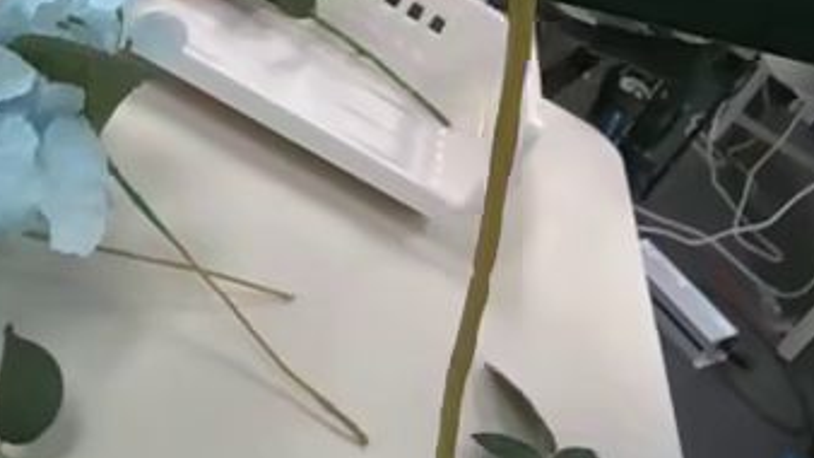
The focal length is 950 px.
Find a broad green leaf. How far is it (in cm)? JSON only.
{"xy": [32, 391], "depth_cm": 38.7}
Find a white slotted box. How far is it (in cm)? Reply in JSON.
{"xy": [304, 85], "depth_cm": 81.6}
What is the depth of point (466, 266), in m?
0.727
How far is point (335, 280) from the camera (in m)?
0.623
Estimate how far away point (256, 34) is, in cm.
84.9
